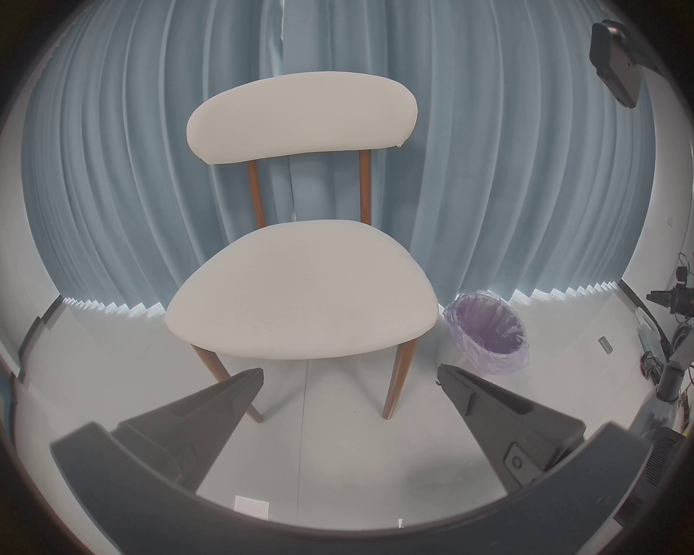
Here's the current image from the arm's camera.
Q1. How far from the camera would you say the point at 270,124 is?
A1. approximately 297 mm

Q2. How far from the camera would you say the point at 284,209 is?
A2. approximately 510 mm

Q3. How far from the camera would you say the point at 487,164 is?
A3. approximately 413 mm

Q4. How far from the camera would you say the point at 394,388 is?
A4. approximately 331 mm

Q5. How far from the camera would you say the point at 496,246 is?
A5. approximately 593 mm

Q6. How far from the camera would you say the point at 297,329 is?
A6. approximately 189 mm

